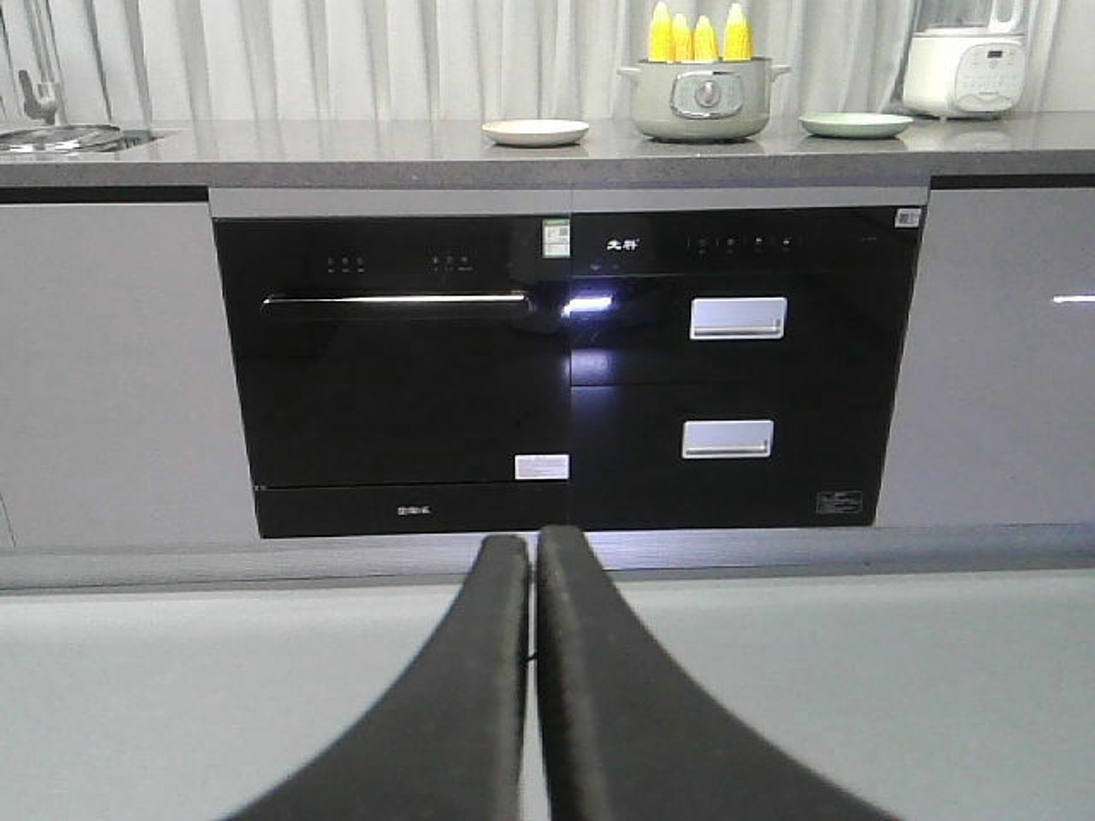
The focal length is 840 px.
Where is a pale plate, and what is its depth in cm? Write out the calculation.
Position in the image: (507, 132)
Opposite edges: (486, 133), (584, 133)
Size in the image = 584 - 486 = 98 px
Actual size ~ 17.0 cm
Depth = focal length * actual size / size in the image = 840 * 17.0 / 98 = 145.7 cm
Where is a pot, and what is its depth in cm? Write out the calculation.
Position in the image: (681, 101)
Opposite edges: (631, 102), (769, 98)
Size in the image = sqrt((769 - 631)**2 + (102 - 98)**2) = 138 px
Actual size ~ 23.7 cm
Depth = focal length * actual size / size in the image = 840 * 23.7 / 138 = 144.3 cm
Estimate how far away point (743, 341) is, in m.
1.486
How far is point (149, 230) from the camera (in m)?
1.372
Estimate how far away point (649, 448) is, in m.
1.567
